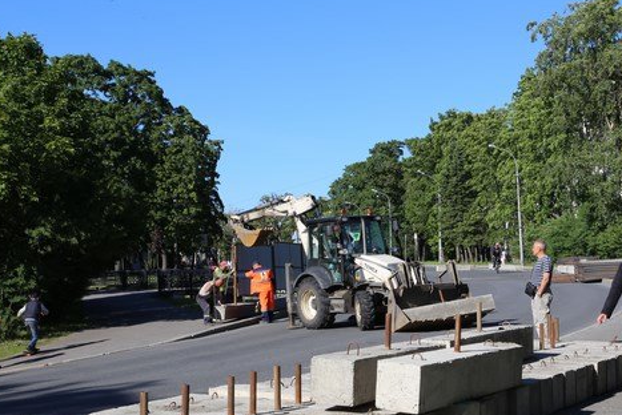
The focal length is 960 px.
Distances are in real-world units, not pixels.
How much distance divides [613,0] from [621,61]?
13.1 ft

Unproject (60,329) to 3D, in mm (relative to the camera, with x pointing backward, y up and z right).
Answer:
(-29003, -3673, -7533)

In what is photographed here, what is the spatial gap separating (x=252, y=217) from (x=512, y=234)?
164 feet

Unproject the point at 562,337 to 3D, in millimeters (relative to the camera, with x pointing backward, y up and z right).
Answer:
(-19700, -2706, 5246)

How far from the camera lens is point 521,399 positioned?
367 inches

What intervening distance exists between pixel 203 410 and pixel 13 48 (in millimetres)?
24210

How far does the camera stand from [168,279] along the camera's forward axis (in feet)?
154

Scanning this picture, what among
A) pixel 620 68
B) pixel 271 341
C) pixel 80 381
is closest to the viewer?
pixel 80 381

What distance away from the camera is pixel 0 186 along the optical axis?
25.5 meters

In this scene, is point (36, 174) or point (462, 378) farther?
point (36, 174)

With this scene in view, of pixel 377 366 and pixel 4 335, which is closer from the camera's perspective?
pixel 377 366

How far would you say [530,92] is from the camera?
71.2 m

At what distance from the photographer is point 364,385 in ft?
25.9

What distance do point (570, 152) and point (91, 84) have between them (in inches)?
1151

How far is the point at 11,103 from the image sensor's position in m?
27.2

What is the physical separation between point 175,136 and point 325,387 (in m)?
56.6

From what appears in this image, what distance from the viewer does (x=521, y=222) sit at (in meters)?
67.9

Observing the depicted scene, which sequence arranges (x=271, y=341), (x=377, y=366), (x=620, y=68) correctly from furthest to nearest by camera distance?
(x=620, y=68), (x=271, y=341), (x=377, y=366)

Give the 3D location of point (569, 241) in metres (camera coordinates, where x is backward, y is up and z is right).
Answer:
(-55.57, -1.99, 15.16)

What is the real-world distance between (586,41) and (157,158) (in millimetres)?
27426

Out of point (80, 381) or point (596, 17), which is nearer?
point (80, 381)

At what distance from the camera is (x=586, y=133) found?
54.4m

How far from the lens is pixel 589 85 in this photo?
52.2 metres
